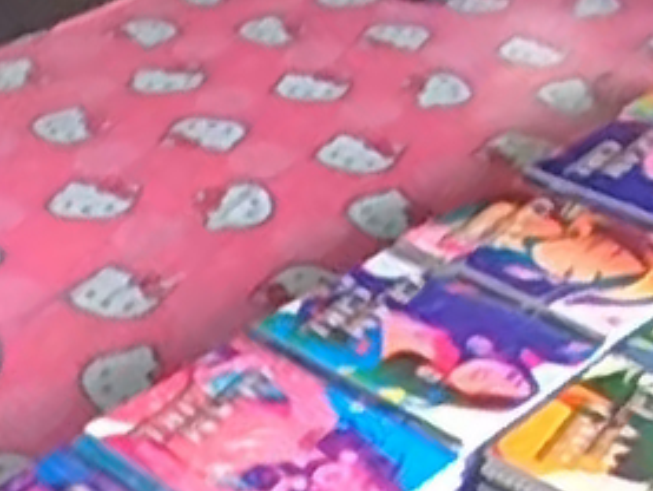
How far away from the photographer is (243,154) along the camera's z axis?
144.0cm

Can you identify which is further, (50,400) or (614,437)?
(50,400)

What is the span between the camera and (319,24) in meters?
1.765

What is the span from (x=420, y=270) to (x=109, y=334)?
0.252 metres

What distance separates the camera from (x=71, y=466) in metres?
0.920

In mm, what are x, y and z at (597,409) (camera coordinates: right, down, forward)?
(178, 108, 983)

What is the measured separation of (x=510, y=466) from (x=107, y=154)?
64.4 cm

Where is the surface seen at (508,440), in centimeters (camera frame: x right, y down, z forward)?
(11.5, 12.4, 94.3)

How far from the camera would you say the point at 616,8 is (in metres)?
1.877

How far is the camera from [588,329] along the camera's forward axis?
108.3 centimetres

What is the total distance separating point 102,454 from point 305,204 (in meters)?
0.466

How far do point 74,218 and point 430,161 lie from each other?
36.6 cm

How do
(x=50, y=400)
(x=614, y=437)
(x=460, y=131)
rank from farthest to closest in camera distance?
(x=460, y=131), (x=50, y=400), (x=614, y=437)

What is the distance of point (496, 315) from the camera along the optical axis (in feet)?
3.537

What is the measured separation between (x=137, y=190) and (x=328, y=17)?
512 mm

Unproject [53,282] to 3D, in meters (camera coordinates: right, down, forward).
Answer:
(-0.235, 0.032, 1.224)

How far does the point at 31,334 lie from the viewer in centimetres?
115.9

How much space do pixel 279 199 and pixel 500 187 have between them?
0.208 meters

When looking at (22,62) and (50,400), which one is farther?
(22,62)

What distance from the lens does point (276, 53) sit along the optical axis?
1708 mm

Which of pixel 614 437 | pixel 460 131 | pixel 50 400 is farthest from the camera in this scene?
pixel 460 131

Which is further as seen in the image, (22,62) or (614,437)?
(22,62)

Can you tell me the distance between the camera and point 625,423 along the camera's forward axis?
973 millimetres
